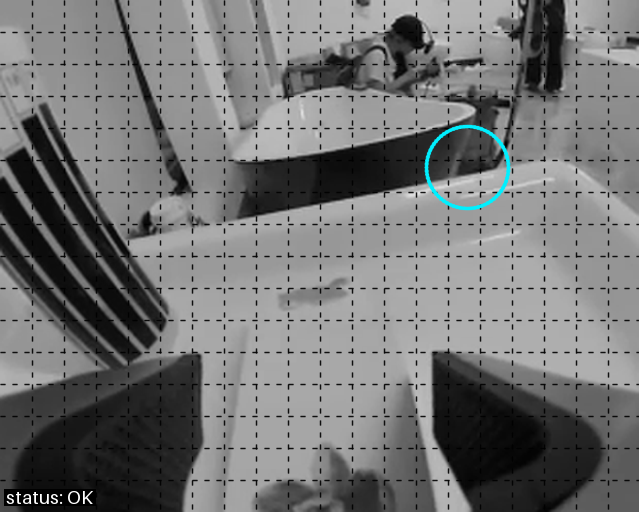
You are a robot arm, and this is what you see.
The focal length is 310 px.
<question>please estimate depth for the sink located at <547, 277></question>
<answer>154 mm</answer>
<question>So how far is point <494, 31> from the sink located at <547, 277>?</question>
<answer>4209 mm</answer>
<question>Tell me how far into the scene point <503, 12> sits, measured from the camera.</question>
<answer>2820 mm</answer>
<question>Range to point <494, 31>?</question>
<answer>2784 mm</answer>
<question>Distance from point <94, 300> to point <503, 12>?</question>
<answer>4724 mm</answer>
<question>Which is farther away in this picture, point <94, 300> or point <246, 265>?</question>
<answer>point <246, 265></answer>
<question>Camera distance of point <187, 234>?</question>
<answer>222 mm</answer>
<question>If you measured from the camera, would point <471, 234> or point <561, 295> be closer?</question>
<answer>point <561, 295></answer>
